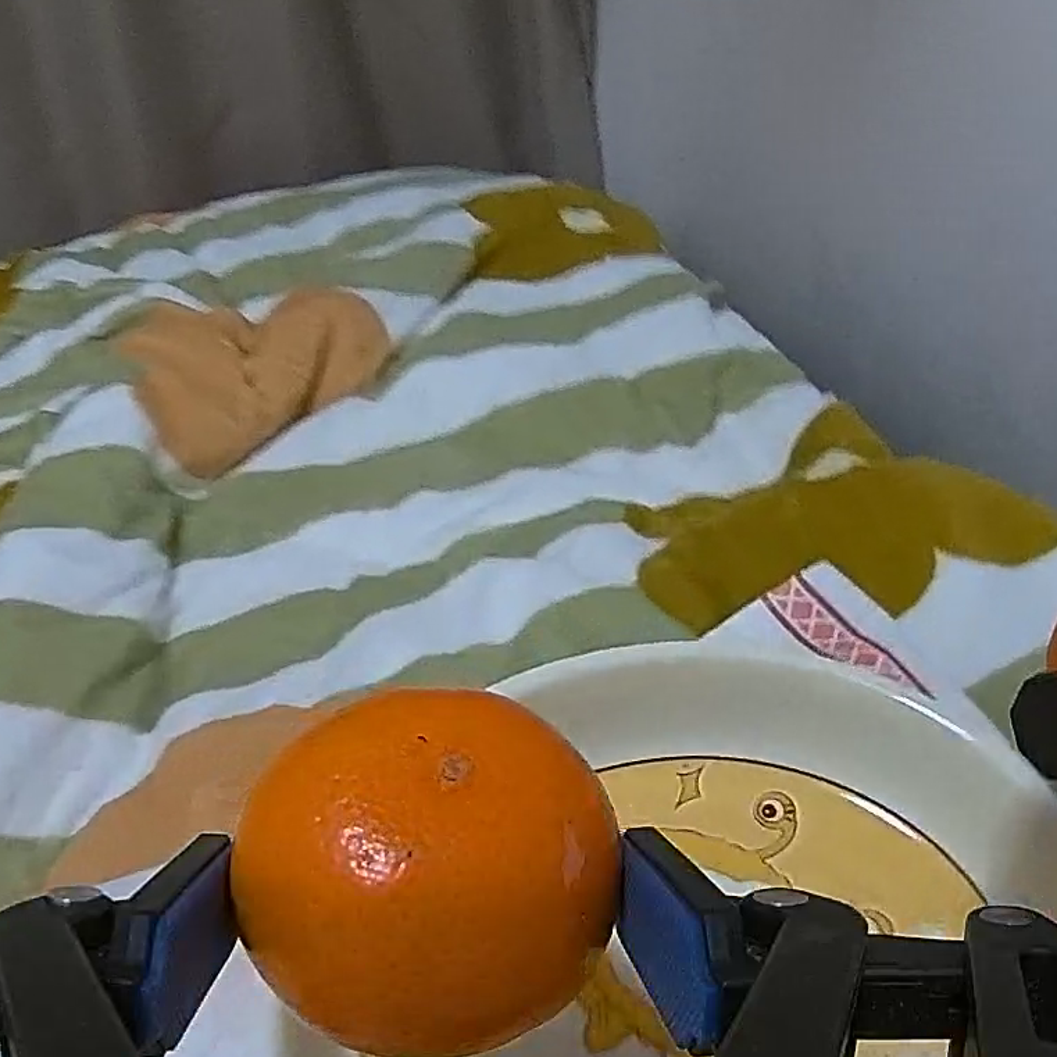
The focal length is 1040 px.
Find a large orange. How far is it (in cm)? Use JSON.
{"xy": [428, 845], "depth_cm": 12.6}
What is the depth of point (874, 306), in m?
0.852
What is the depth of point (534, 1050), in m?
0.225
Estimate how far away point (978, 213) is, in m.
0.685
